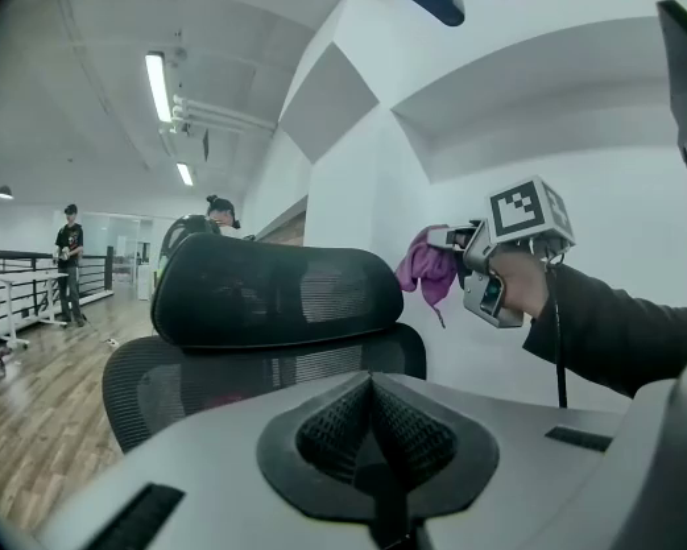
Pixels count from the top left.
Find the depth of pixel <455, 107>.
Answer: About 335 millimetres from the camera.
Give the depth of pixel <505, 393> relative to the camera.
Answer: It's roughly 292 millimetres from the lens.
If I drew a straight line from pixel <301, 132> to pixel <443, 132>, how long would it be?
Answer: About 477 millimetres.
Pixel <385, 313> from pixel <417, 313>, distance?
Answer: 196 millimetres
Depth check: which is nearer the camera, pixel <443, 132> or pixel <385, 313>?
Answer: The nearer one is pixel <385, 313>.
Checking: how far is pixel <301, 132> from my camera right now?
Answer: The depth is 624 millimetres.
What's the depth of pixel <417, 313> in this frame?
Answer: Roughly 508 millimetres from the viewpoint.
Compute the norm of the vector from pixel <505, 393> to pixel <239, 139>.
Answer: Around 3914 millimetres.
